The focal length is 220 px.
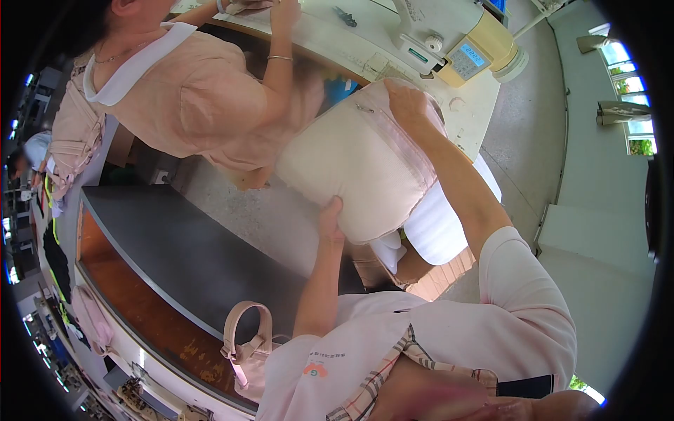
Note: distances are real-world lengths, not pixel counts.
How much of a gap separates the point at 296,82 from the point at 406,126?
1.345ft

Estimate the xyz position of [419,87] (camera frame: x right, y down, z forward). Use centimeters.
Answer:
(21.5, -30.3, 44.2)

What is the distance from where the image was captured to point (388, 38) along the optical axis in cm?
42.4

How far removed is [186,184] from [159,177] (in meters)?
0.218

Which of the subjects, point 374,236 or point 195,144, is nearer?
point 195,144

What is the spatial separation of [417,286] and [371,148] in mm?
696

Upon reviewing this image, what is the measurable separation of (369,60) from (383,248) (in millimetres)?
727

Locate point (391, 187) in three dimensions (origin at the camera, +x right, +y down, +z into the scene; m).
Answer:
(0.111, -0.040, 0.402)

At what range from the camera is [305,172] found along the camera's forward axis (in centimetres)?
38.4

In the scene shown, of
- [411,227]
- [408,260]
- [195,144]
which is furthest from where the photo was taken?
[408,260]

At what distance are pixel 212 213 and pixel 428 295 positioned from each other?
128.4 centimetres

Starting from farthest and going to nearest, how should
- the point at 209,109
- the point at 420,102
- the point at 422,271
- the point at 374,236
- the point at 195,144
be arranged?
the point at 422,271, the point at 374,236, the point at 420,102, the point at 195,144, the point at 209,109

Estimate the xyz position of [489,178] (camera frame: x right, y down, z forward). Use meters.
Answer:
(0.535, -0.103, 0.591)

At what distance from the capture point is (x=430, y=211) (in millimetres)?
590

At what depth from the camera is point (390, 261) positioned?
880 mm

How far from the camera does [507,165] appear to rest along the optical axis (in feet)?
4.092

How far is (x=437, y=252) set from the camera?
0.614m

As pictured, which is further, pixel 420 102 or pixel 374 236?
pixel 374 236

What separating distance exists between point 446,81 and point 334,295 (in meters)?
0.594

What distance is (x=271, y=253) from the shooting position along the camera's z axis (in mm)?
1257

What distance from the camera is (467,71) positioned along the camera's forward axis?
13.37 inches

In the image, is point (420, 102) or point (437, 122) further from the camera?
point (437, 122)

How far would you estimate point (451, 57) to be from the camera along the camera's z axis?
0.337 meters
